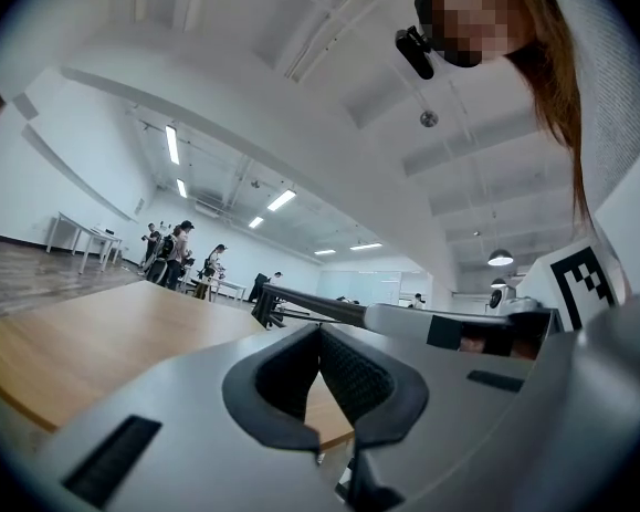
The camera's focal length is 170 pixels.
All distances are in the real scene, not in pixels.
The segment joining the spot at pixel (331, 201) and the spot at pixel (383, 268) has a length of 14.7 ft.
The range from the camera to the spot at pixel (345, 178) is 7.0 ft.
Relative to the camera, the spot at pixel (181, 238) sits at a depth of 7.7 ft.
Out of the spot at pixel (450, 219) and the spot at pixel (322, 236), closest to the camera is the spot at pixel (450, 219).
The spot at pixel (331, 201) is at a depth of 7.1 ft.
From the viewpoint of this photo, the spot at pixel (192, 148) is 10.0 ft away.
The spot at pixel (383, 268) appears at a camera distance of 19.4 ft.
